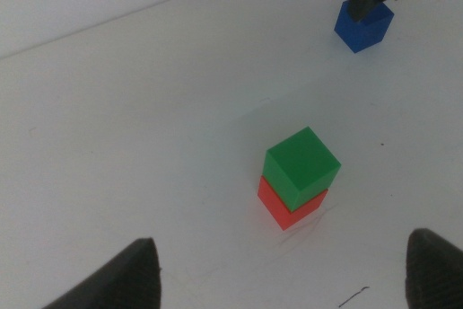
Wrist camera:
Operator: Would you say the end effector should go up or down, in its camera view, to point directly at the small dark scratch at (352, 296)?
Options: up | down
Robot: down
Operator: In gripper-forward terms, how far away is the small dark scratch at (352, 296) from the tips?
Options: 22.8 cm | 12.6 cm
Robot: 22.8 cm
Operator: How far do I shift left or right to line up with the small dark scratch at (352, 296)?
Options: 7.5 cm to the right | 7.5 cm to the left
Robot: 7.5 cm to the right
